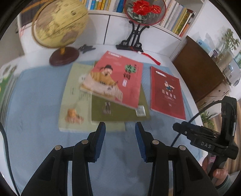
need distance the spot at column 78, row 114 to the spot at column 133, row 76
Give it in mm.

216 millimetres

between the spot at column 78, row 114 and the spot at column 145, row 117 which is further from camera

The spot at column 145, row 117

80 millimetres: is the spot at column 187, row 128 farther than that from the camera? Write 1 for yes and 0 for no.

1

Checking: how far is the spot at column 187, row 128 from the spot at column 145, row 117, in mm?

125 millimetres

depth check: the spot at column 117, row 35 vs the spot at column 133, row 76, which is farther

The spot at column 117, row 35

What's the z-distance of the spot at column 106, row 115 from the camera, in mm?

223 millimetres

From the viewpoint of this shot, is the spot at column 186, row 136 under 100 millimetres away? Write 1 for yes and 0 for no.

0

